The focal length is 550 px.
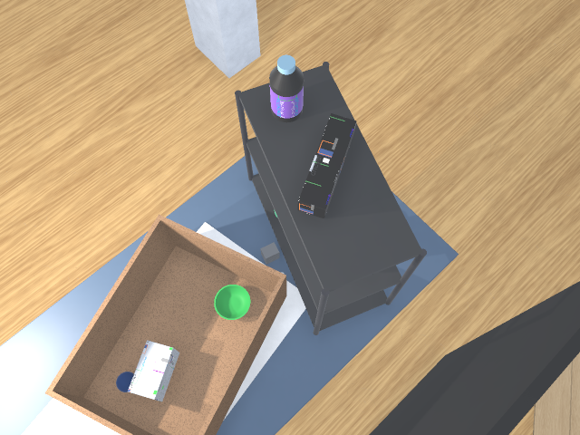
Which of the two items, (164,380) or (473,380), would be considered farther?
(164,380)

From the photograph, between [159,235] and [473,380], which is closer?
[473,380]

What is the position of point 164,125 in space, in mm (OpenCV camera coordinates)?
(-516, -378, 2304)

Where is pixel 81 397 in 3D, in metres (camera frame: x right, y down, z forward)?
(-0.437, 0.377, 1.179)

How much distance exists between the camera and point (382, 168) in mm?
2231

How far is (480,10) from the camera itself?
2534 millimetres

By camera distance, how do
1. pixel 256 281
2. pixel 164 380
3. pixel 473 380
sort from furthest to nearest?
pixel 256 281 → pixel 164 380 → pixel 473 380

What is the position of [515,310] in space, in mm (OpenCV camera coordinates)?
(829, 342, 2012)

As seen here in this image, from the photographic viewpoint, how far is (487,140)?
2.277 metres

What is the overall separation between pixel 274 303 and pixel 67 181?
1.397 metres

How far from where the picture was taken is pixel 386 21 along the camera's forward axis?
98.75 inches

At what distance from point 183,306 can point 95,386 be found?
0.807ft

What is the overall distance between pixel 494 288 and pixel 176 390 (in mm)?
1313

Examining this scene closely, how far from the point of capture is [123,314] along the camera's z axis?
1.211m

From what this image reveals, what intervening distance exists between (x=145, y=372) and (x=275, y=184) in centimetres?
47.2

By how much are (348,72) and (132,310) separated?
154.9cm

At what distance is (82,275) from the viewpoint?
6.782 feet

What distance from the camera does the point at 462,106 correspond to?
2.340 meters

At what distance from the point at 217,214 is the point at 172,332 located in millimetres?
299

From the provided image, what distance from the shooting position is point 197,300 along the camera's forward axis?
1.281 metres

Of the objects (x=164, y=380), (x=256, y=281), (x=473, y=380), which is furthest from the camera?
(x=256, y=281)

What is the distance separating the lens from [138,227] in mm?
2137
